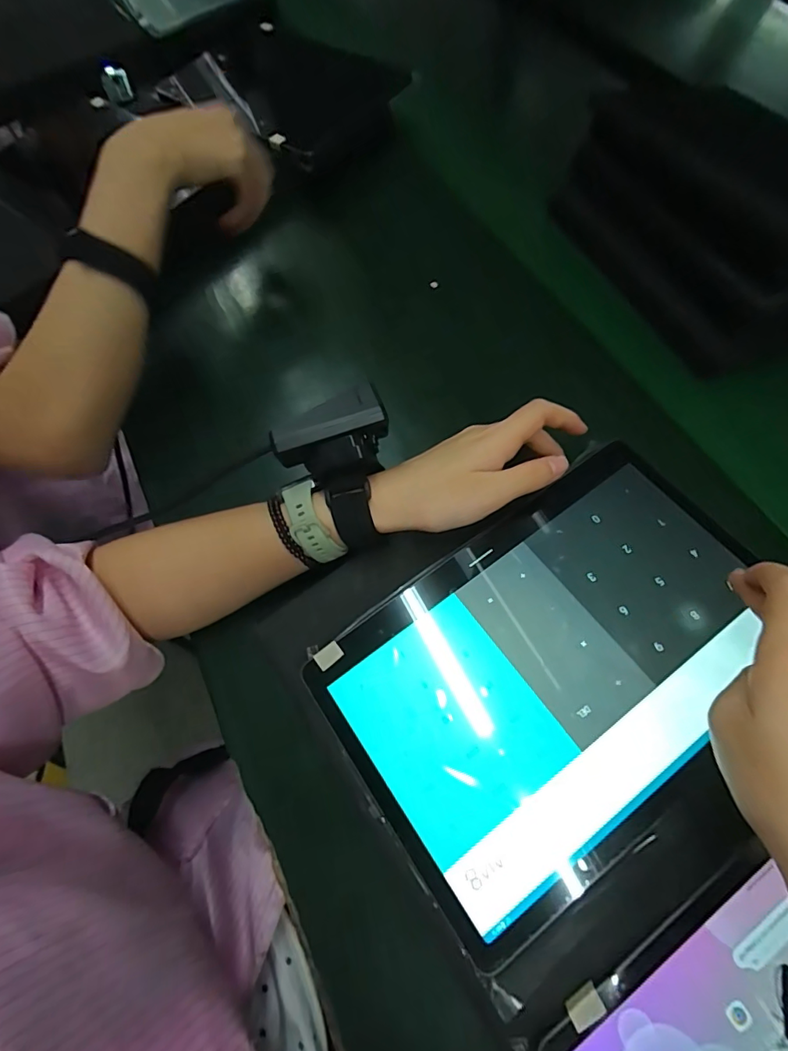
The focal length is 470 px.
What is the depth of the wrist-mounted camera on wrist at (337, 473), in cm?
27.4
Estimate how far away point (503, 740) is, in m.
0.258
